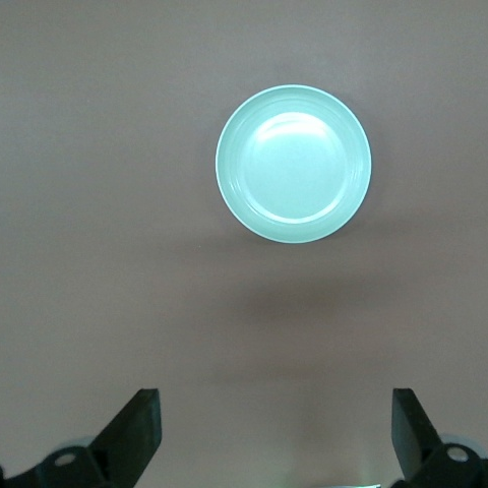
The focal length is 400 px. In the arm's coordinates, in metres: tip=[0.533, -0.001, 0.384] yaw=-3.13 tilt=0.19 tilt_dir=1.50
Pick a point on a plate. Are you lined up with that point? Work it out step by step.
Plate: at (293, 155)
Going straight down, the gripper lands at: (298, 216)
Gap right in the image: about -0.005 m
Gap up in the image: about 0.081 m
Image right, in the arm's axes = (cos(yaw), sin(yaw)) = (cos(-3.13), sin(-3.13)) = (-1.000, -0.012)
Image up, in the arm's axes = (-sin(yaw), cos(yaw)) = (0.012, -1.000)
Move = gap right * image right + gap up * image up = -0.005 * (-1.000, -0.012) + 0.081 * (0.012, -1.000) = (0.006, -0.081) m
Target = tip + move = (0.533, -0.001) + (0.006, -0.081) = (0.539, -0.082) m
Distance to move = sqrt(0.006^2 + (-0.081)^2) = 0.081 m
Lined up (within 0.02 m)? 0.081 >= 0.02, so no
